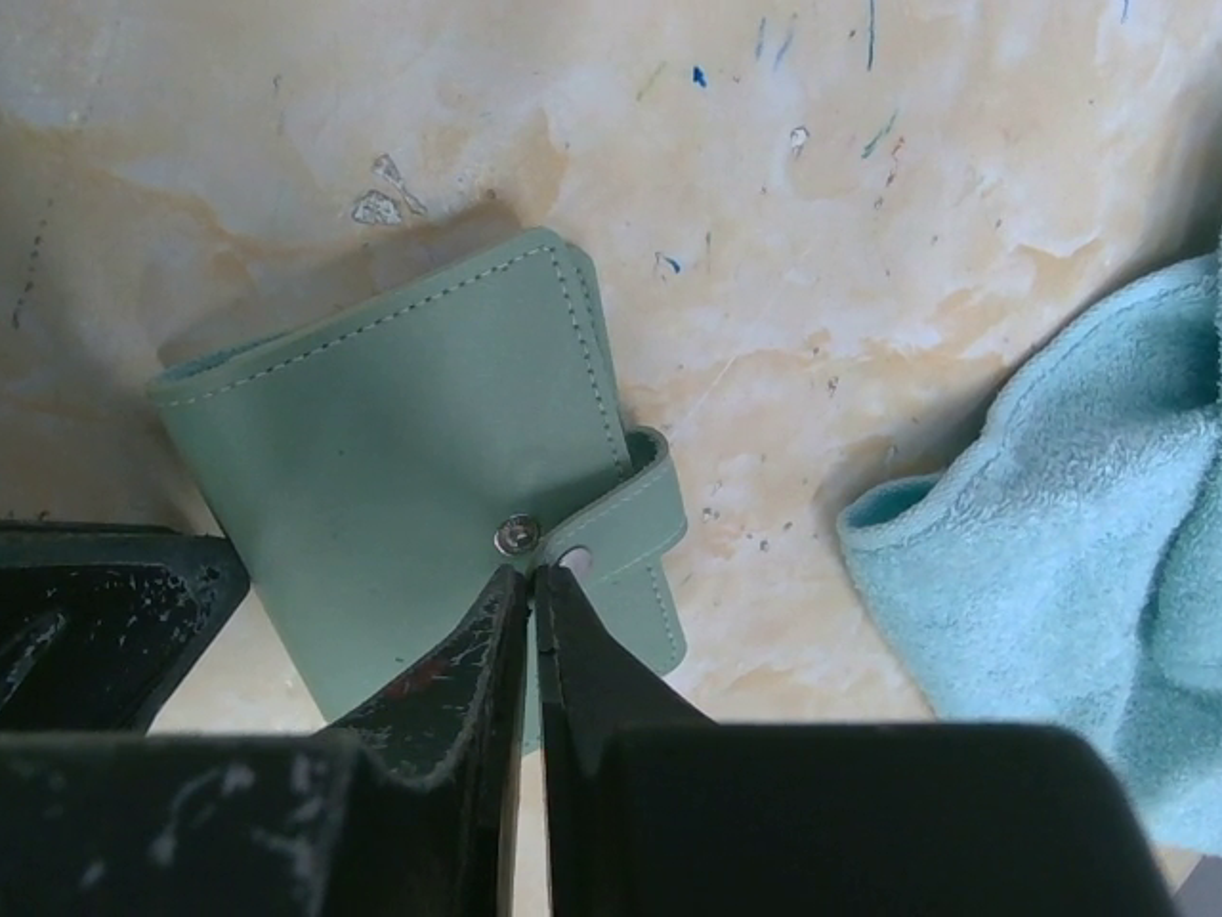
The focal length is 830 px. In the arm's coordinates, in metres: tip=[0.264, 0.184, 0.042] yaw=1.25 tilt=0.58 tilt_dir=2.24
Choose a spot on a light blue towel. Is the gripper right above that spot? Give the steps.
Light blue towel: at (1110, 577)
Where the gripper would land: (517, 552)
Offset right in the picture ≈ 0.176 m
Offset up in the picture ≈ -0.042 m
Picture right, in the arm's axes = (cos(yaw), sin(yaw)) = (cos(1.25), sin(1.25)) = (0.315, 0.949)
Picture up, in the arm's axes = (-sin(yaw), cos(yaw)) = (-0.949, 0.315)
Move = offset right × picture right + offset up × picture up = 0.176 × (0.315, 0.949) + (-0.042) × (-0.949, 0.315) = (0.095, 0.154) m
Target = tip + move = (0.264, 0.184) + (0.095, 0.154) = (0.359, 0.338) m
Distance to move = √(0.095² + 0.154²) = 0.181 m
Lined up (within 0.02 m)? 0.181 ≥ 0.02, so no
